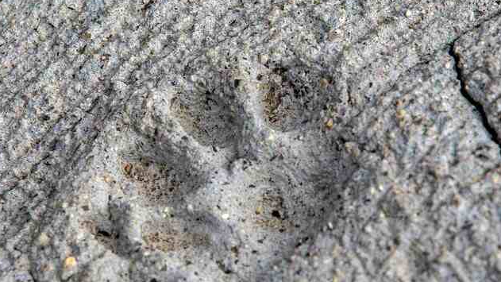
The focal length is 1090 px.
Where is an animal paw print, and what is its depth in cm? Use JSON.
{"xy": [214, 175], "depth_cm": 25.5}
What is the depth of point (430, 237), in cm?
23.6
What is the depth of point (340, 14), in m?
0.270
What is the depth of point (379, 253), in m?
0.237
